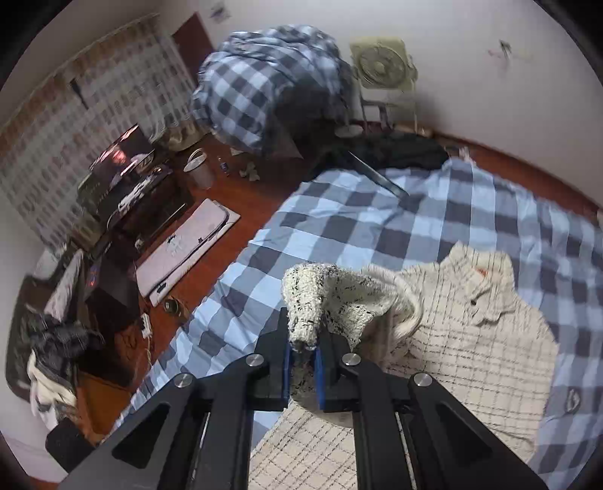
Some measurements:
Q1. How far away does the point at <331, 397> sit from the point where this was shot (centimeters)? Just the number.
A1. 6.8

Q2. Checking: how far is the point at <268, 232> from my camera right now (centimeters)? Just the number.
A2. 70.4

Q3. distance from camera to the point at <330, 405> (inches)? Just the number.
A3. 2.7

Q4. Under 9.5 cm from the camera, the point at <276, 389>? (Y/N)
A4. Y

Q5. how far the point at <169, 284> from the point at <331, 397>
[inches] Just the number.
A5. 63.0

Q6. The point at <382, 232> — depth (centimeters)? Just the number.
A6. 58.2

